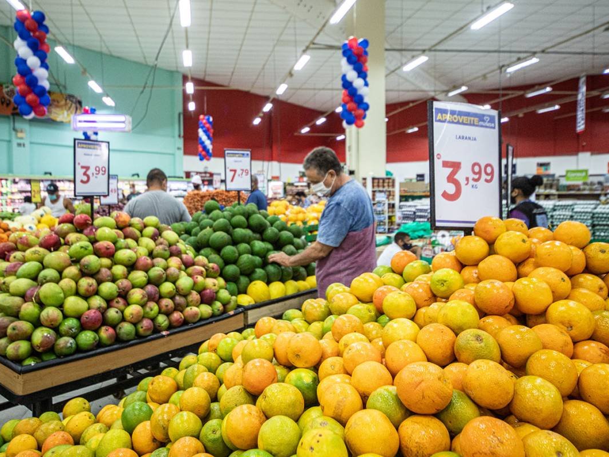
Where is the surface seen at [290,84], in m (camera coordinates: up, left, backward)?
(6.97, 0.71, -19.19)

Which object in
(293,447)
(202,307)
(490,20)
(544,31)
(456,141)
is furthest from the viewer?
(544,31)

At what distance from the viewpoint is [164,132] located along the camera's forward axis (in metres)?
17.3

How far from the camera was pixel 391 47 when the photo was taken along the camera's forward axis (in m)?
14.9

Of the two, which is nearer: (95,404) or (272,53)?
(95,404)

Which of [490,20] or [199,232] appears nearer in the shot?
[199,232]

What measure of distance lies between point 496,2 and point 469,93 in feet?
33.5

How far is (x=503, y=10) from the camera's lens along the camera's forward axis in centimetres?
796

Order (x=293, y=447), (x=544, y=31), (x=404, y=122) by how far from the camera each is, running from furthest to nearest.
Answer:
(x=404, y=122) → (x=544, y=31) → (x=293, y=447)

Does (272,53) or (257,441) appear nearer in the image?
(257,441)

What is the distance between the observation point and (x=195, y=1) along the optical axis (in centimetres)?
1049

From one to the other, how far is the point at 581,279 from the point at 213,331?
7.03 feet

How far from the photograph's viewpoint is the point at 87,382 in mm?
2141

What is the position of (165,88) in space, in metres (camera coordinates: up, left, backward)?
(6.12, 6.12, -17.21)

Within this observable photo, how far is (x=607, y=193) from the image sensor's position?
12.0 metres

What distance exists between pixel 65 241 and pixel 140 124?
15.7 metres

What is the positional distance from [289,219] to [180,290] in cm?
321

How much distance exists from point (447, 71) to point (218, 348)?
62.2 ft

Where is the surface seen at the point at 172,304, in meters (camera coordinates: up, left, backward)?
(-0.49, 0.85, -2.52)

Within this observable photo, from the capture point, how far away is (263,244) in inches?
132

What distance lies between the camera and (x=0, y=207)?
11437 millimetres

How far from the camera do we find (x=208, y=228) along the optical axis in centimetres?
341

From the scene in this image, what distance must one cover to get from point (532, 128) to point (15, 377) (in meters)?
22.5
